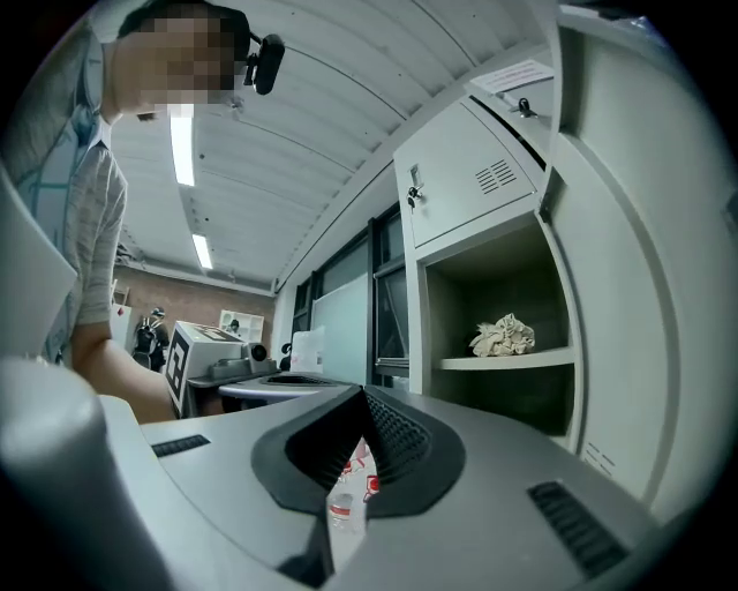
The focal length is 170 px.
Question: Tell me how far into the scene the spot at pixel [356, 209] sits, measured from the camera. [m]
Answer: 1.812 m.

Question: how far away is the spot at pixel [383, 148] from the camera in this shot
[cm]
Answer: 132.0 cm.

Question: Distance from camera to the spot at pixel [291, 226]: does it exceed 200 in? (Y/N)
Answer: N.

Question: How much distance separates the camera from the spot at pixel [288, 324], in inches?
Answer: 130.4 in.

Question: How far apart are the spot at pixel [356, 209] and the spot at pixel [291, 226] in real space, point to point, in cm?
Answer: 109.2 cm.

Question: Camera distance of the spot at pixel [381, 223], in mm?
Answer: 1919 mm.

